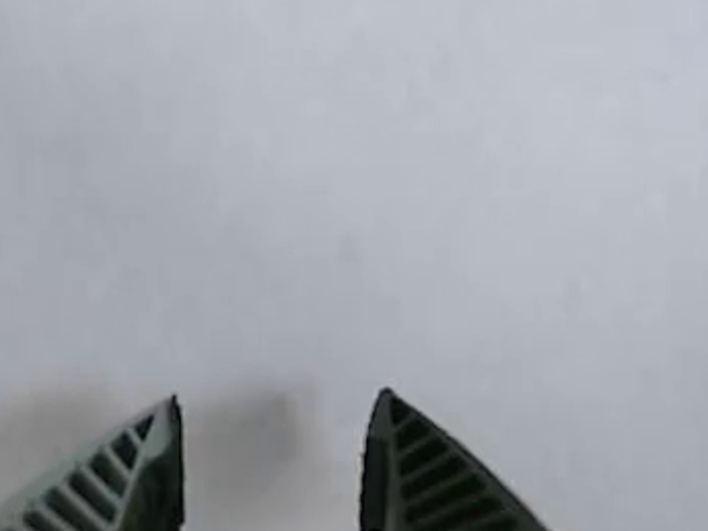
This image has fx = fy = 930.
Q1. Straight-line distance, the bare white table near (237, 38) to the spot at (169, 507)?
(A) 3.7 cm (B) 5.6 cm (C) 8.5 cm (D) 2.5 cm
A1. C

Q2. Straight-line distance, the spot at (589, 36) to the spot at (653, 114) (cm)?
A2. 1.8 cm

Q3. Straight-line distance, the spot at (241, 27) to the spot at (165, 474)?
(A) 16.3 cm (B) 8.3 cm (C) 11.6 cm (D) 22.9 cm
A3. B

Q4. Straight-line distance, the spot at (204, 149) to the spot at (243, 250) (cm)?
A4. 1.9 cm

Q5. How far is the spot at (165, 474) from where the picture was taken?
(A) 18.9 cm (B) 12.0 cm
A5. B

Q6. distance camera the bare white table near (237, 38)
(A) 3.0 cm (B) 16.4 cm (C) 5.3 cm (D) 9.3 cm
A6. B

Q7. From the viewpoint of this shot, is the spot at (204, 149) under 10 cm away?
(A) No (B) Yes
A7. A

